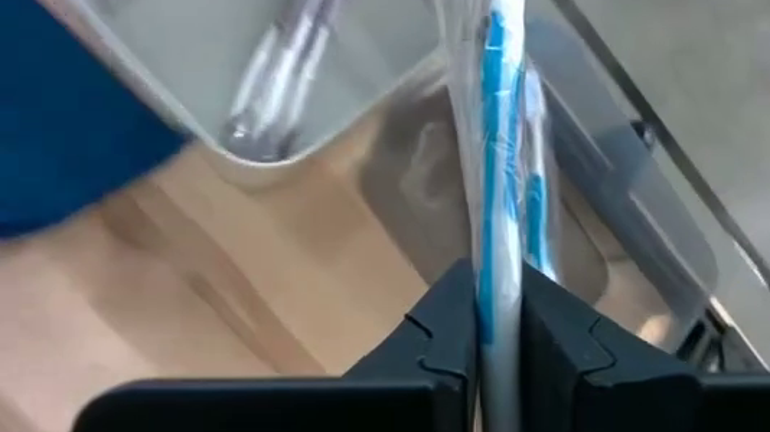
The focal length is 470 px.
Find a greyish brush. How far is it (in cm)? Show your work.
Pixel: (286, 62)
Opposite edges: (262, 38), (321, 58)
Span in the image = sqrt((321 - 262)**2 + (58 - 38)**2) = 62 px
Physical span ~ 3.5 cm
Depth = focal length * physical span / span in the image = 470 * 3.5 / 62 = 26.5 cm
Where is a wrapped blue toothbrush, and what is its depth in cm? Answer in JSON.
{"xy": [496, 136], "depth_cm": 8.3}
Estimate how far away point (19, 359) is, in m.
0.205
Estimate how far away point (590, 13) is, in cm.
169.1
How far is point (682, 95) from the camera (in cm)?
180.8
